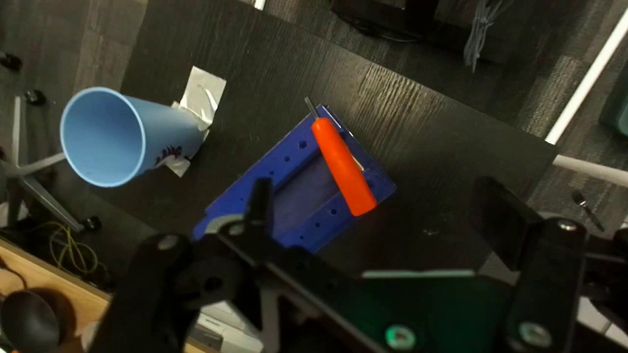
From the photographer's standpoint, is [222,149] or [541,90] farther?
[541,90]

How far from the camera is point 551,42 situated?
3.985ft

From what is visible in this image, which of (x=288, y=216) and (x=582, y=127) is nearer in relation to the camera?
(x=288, y=216)

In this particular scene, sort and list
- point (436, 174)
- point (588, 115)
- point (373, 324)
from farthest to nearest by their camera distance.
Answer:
point (588, 115)
point (436, 174)
point (373, 324)

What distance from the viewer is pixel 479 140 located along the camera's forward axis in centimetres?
39.6

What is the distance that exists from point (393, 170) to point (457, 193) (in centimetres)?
7.5

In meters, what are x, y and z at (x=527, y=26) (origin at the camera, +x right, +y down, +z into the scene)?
(0.719, -0.515, 1.226)

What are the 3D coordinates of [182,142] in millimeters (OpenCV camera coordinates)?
(-150, -39, 405)

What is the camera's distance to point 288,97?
436 millimetres

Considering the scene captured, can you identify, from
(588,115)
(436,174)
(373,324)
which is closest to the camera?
(373,324)

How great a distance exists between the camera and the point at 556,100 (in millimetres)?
1235

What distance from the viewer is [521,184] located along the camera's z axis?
395 millimetres

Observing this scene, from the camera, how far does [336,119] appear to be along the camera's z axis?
16.66 inches

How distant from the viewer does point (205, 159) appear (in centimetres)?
46.6

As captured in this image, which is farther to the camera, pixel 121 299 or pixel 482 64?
pixel 482 64

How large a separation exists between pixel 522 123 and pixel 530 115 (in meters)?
0.034

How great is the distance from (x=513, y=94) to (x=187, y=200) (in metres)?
1.212

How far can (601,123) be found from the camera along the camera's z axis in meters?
1.206

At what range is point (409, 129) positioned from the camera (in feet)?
1.345

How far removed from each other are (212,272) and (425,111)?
0.356 metres

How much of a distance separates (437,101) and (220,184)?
0.280m

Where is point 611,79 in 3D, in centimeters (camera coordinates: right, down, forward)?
(96.9, -32.3, 118.4)

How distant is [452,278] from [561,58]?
1.436 meters
